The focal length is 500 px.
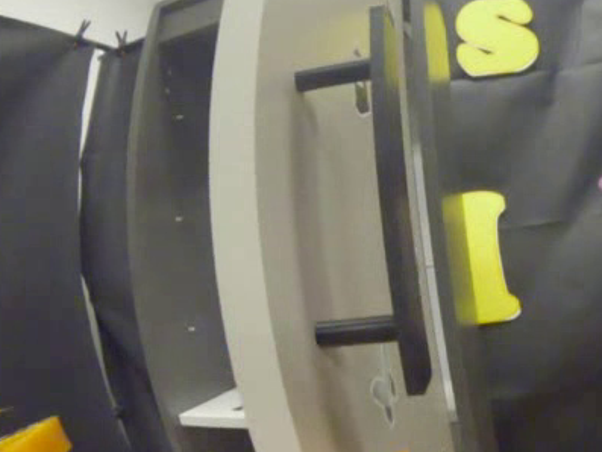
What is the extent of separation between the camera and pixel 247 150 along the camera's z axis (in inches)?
4.87

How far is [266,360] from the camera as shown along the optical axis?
0.118 m

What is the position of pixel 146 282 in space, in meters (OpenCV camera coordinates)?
(-0.119, 0.043, 0.350)

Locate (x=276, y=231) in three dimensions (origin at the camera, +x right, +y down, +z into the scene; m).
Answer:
(-0.007, 0.001, 0.129)

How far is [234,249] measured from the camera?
0.405 ft

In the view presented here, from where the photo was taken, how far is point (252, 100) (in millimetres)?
125

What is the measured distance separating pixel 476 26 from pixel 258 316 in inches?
33.94

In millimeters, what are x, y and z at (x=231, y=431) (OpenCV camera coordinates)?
(-71, 183, 371)

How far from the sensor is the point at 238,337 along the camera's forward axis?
0.121 meters

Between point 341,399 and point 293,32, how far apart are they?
0.437ft

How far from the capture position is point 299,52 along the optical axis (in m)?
0.153

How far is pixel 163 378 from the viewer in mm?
335

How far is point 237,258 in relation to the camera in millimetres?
123

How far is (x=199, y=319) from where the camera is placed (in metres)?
0.393

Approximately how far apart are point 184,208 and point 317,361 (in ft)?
0.984

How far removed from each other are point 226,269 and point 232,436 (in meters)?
0.308
